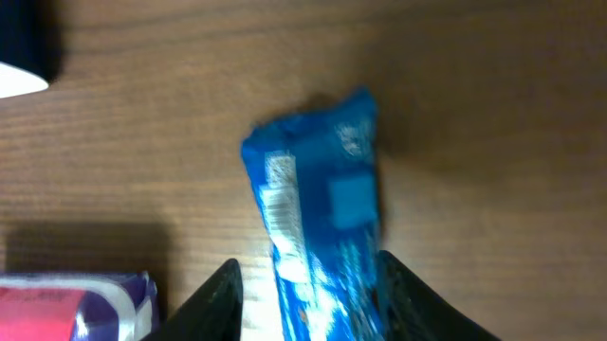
How far is the blue packet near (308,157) beyond where the jaws currently end, along the gripper axis?
A. 2 centimetres
B. 4 centimetres
B.
What's the remaining forward stroke to the purple pack?
A. 2 centimetres
B. 4 centimetres
C. 8 centimetres
A.
Say whether the arm needs to shift left or right to align with the purple pack.
A. right
B. left
B.
